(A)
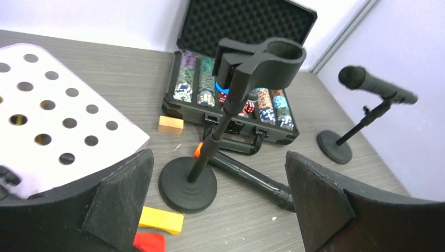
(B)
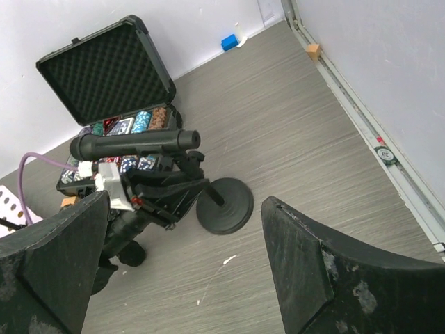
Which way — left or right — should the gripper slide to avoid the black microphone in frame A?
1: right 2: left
2
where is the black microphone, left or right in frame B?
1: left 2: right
1
